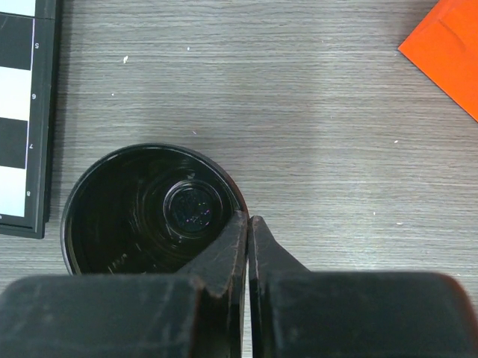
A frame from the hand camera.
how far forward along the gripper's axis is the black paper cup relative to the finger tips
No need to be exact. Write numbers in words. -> Twenty-nine millimetres
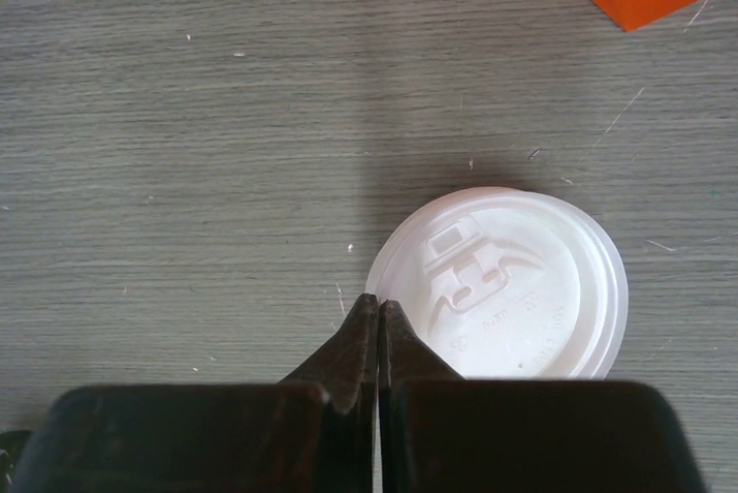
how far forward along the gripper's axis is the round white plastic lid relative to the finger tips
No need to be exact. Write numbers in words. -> Seventeen millimetres
